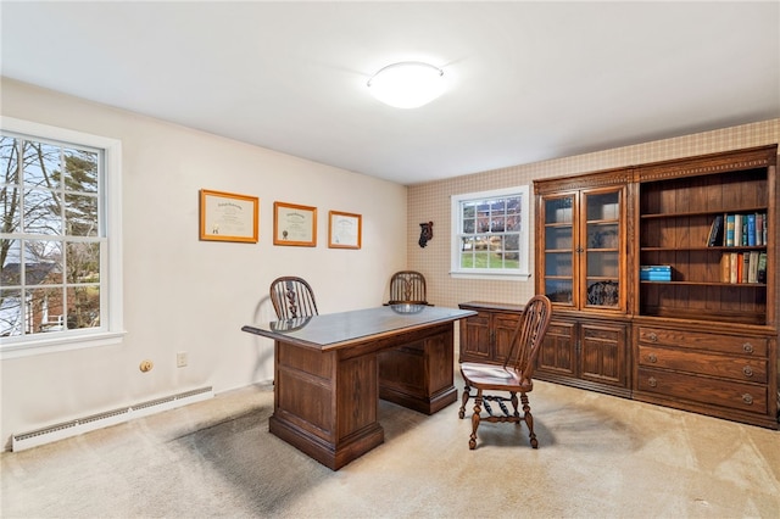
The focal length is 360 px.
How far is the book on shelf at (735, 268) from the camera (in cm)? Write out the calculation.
Endpoints: (736, 253), (734, 283)
True size ≈ 24.9 cm
Size in the image = sqrt((736 - 734)^2 + (283 - 253)^2) = 30 px
Distance from the camera = focal length * true size / size in the image = 360 * 24.9 / 30 = 298.8 cm
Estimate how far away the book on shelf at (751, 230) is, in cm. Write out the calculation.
Endpoints: (751, 214), (751, 246)
True size ≈ 25.5 cm
Size in the image = 246 - 214 = 32 px
Distance from the camera = focal length * true size / size in the image = 360 * 25.5 / 32 = 286.9 cm
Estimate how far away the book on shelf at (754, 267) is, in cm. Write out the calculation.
Endpoints: (754, 251), (752, 283)
True size ≈ 25.2 cm
Size in the image = sqrt((754 - 752)^2 + (283 - 251)^2) = 32 px
Distance from the camera = focal length * true size / size in the image = 360 * 25.2 / 32 = 283.5 cm
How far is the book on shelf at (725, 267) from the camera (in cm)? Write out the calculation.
Endpoints: (726, 253), (724, 283)
True size ≈ 24.8 cm
Size in the image = sqrt((726 - 724)^2 + (283 - 253)^2) = 30 px
Distance from the camera = focal length * true size / size in the image = 360 * 24.8 / 30 = 297.6 cm
